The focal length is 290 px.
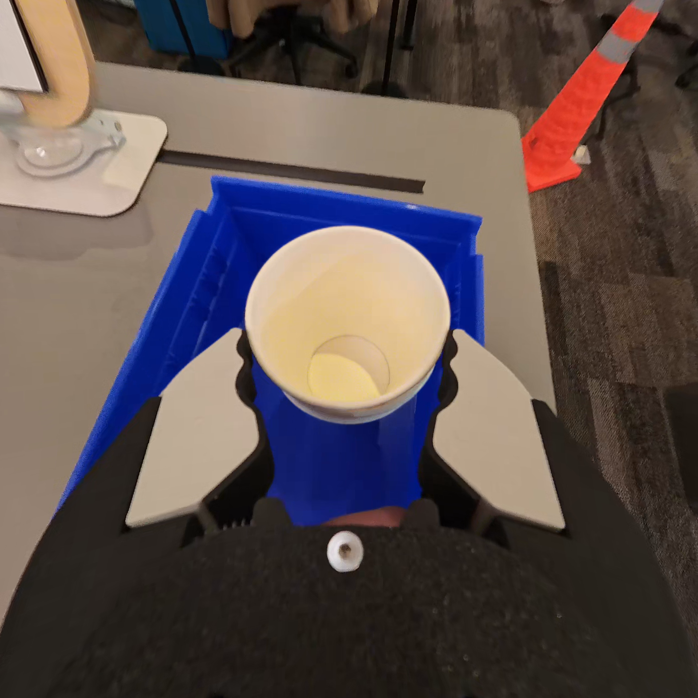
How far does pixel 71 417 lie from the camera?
25.9 centimetres

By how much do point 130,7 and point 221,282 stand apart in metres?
2.734

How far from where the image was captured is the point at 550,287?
1183mm

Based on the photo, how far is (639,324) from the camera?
3.729ft

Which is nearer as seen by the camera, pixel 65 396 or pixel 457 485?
pixel 457 485

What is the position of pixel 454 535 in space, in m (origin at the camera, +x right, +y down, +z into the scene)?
(0.019, 0.033, 0.052)

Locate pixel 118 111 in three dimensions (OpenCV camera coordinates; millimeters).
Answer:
(-310, -320, 394)

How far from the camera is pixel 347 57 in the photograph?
4.963ft

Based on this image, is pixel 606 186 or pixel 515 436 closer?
pixel 515 436

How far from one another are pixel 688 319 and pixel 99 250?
180.8 centimetres

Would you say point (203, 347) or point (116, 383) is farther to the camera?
point (203, 347)

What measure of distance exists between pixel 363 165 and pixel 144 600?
43.6 centimetres

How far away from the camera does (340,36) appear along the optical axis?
1697 millimetres

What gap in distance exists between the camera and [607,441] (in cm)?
98.1

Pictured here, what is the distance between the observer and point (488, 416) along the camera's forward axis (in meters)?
0.081

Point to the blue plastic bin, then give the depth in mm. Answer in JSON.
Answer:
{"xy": [181, 340], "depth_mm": 214}

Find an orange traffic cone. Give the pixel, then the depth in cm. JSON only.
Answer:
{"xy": [578, 105], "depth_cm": 112.6}

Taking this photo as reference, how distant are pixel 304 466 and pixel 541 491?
0.217 metres

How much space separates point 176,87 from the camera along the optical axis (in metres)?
0.415
